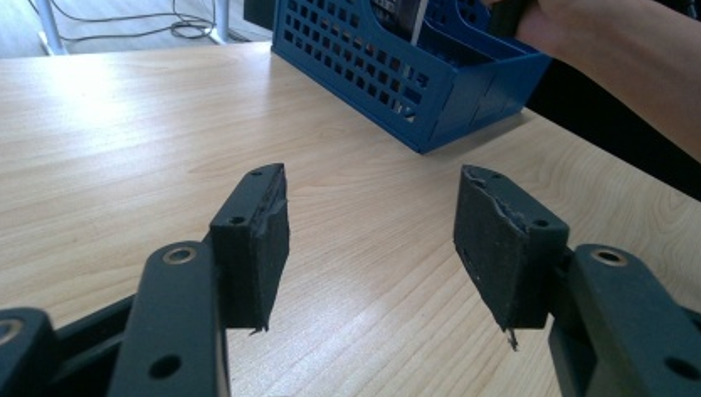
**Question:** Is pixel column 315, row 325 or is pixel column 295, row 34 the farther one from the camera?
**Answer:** pixel column 295, row 34

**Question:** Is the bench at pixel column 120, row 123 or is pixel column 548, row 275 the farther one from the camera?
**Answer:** The bench at pixel column 120, row 123 is more distant.

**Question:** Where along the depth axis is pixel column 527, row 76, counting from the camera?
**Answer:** Maybe 445 millimeters.

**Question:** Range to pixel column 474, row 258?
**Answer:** Somewhere near 99 millimeters.

